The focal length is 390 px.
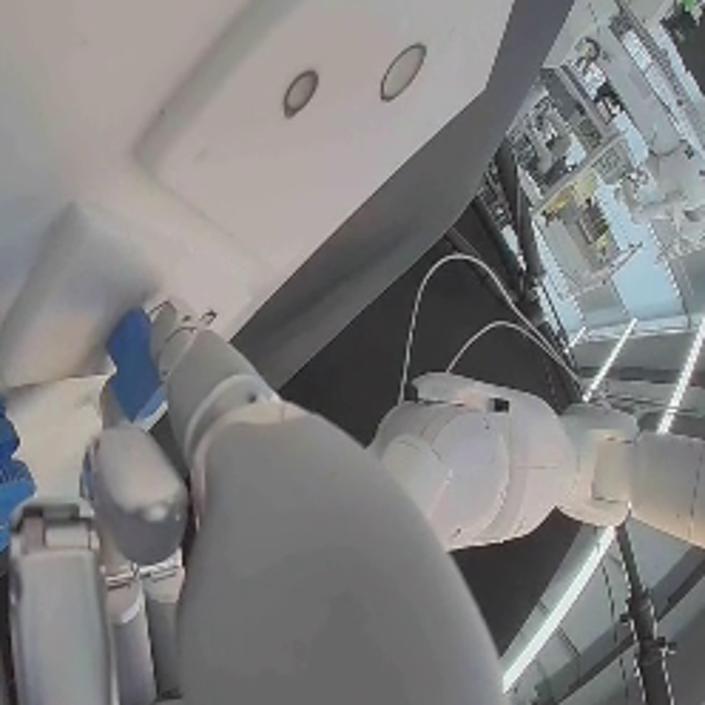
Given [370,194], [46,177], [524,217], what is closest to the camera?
[46,177]

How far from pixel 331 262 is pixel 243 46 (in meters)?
0.210

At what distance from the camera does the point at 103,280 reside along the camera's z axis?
0.311 feet

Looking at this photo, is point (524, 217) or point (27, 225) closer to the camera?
point (27, 225)

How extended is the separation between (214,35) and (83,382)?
12.0 centimetres

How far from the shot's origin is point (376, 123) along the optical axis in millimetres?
159

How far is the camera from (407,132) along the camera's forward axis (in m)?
0.195

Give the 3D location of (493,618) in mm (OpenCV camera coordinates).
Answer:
(538, 689, 1207)

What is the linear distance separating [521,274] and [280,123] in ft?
2.190

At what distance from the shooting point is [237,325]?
0.232 m

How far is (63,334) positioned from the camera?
3.65 inches

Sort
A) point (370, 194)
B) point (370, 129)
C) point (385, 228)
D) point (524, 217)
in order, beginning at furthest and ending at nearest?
point (524, 217) > point (385, 228) > point (370, 194) > point (370, 129)

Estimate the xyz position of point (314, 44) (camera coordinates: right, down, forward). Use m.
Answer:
(-0.005, -0.064, 0.092)

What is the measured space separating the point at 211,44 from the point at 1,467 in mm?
118

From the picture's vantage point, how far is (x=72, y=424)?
14.8cm

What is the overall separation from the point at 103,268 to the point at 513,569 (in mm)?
1464

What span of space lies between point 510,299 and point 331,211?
0.552 m

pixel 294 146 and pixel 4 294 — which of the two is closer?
pixel 4 294

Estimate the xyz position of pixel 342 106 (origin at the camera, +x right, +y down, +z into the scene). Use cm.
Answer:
(0.1, -6.7, 12.7)

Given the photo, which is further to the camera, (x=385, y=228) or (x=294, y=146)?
(x=385, y=228)

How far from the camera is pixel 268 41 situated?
0.263 feet

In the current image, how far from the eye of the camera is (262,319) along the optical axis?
0.269m

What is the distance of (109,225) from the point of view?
0.086 meters
